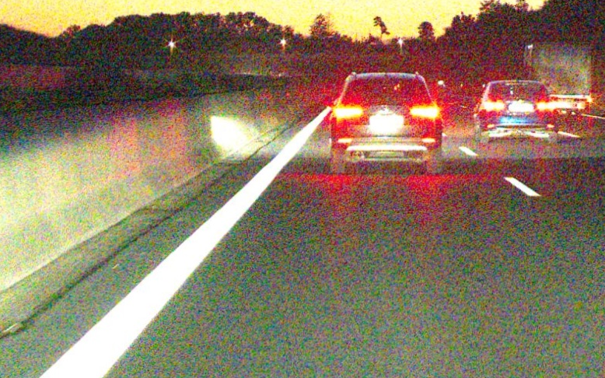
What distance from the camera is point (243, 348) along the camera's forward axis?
1505 cm

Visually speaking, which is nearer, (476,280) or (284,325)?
(284,325)

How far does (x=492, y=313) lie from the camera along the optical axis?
672 inches

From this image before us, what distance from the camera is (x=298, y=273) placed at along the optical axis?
20212mm

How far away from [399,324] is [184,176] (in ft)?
61.3

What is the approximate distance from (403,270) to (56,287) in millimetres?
2936

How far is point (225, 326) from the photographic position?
16139 mm

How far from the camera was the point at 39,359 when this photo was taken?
46.2 feet

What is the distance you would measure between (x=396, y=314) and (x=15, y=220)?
13.2ft

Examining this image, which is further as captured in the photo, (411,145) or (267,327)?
(411,145)

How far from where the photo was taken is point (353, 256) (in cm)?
2232

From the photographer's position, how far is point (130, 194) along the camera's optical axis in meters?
28.0

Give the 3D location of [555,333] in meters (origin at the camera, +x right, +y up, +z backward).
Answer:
(1.50, -0.85, -15.78)

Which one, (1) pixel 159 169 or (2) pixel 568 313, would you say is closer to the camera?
(2) pixel 568 313

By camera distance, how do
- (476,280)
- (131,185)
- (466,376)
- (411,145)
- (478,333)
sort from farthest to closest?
(411,145) → (131,185) → (476,280) → (478,333) → (466,376)

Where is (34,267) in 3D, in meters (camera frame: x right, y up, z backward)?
(-1.96, -0.57, -19.60)

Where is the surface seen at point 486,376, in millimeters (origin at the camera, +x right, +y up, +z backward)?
(932, -943, -13518)

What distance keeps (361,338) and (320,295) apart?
294 centimetres

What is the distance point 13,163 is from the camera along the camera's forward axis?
20015mm

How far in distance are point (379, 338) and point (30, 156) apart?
6.31 metres

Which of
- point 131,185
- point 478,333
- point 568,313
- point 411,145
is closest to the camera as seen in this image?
point 478,333

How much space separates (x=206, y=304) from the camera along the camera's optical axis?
691 inches

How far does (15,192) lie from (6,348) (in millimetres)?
5150
